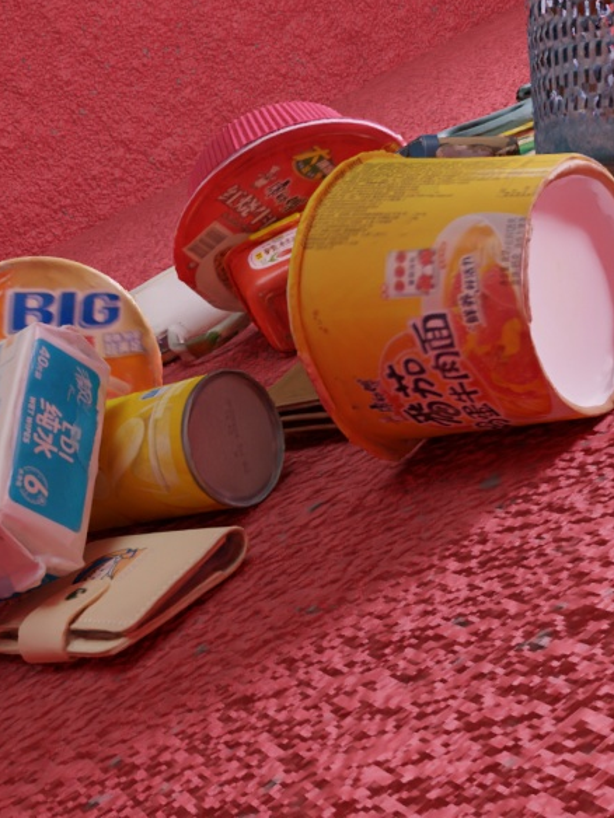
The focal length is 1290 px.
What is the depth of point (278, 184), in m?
0.92
